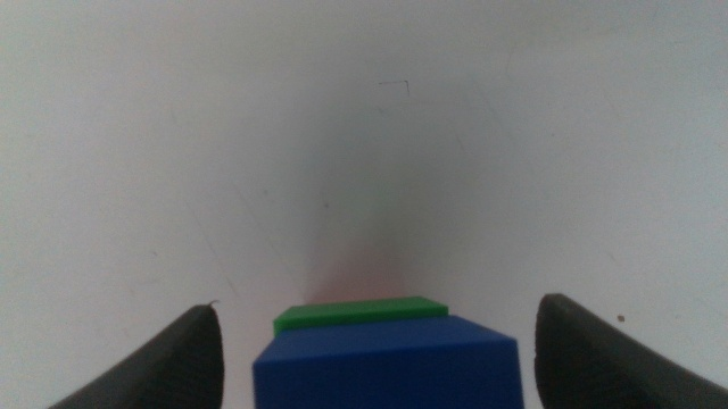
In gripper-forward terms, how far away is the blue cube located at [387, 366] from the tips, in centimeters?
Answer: The forward distance from the fingertips along the gripper's axis to the blue cube located at [387, 366] is 0.7 centimeters.
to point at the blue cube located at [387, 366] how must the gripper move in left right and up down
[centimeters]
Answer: The horizontal and vertical correction to target the blue cube located at [387, 366] is 0.1 centimeters right and 1.6 centimeters down.
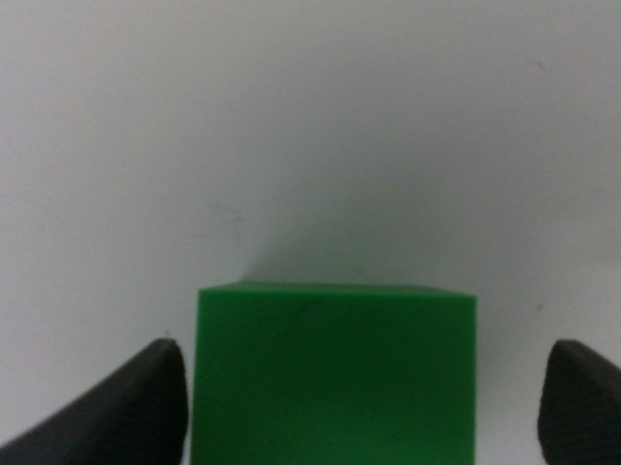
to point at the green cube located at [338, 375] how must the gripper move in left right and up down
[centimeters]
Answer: The horizontal and vertical correction to target the green cube located at [338, 375] is 0.4 centimeters left and 1.4 centimeters up.
